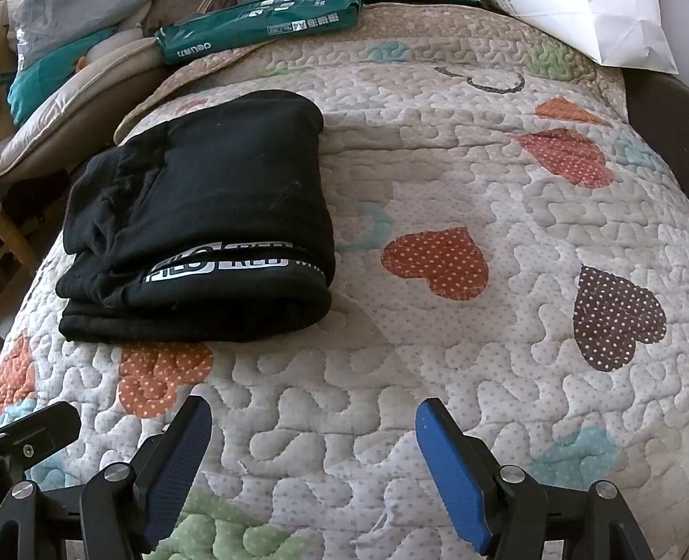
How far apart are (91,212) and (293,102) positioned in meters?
0.153

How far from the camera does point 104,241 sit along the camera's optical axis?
0.168m

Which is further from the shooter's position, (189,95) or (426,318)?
(189,95)

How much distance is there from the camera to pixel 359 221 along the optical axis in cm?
22.9

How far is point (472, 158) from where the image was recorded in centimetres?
25.9

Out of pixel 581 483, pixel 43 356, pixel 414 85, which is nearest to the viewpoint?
pixel 581 483

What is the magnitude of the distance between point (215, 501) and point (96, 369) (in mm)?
109

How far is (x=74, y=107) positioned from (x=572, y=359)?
2.220 feet

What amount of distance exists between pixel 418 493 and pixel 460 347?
0.074 m

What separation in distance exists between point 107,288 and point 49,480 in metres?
0.116

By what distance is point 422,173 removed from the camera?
0.255m

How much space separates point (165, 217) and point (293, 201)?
67mm

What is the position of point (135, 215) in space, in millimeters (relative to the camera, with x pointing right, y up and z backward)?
(-119, 40, -177)

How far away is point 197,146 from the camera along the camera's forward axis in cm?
20.9

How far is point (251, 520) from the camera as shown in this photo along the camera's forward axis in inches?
4.60

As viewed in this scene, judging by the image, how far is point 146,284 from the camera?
15.0cm

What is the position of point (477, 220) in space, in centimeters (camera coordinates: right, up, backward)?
(8.8, 4.0, -22.1)

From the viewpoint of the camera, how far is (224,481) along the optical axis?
12.9 cm

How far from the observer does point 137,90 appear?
445mm

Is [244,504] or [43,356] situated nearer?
[244,504]

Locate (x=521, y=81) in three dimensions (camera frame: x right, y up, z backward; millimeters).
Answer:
(222, 248, -348)

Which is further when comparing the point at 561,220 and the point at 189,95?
the point at 189,95

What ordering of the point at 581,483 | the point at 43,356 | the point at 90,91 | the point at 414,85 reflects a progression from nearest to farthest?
the point at 581,483
the point at 43,356
the point at 414,85
the point at 90,91
